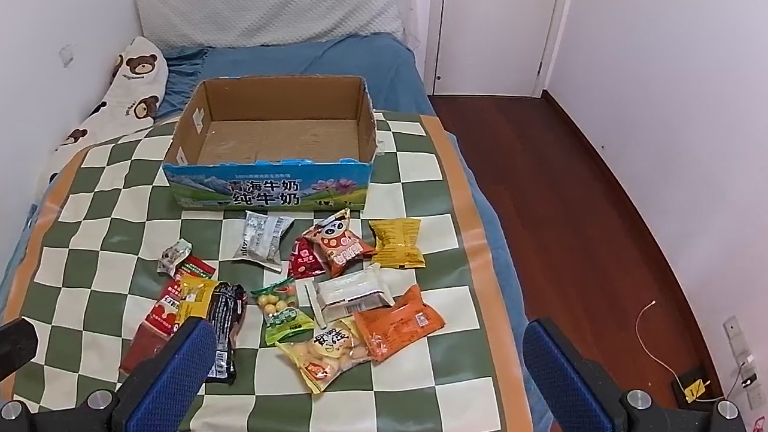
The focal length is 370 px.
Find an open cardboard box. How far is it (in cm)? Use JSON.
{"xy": [270, 190], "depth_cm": 58.2}
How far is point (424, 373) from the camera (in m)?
0.459
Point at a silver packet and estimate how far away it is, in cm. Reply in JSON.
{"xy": [264, 241], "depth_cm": 57.7}
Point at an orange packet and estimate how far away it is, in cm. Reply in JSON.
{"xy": [398, 322], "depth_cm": 49.5}
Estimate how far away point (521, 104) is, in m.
2.299
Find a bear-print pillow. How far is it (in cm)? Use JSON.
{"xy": [129, 94], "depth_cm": 138.8}
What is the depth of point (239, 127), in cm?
74.0
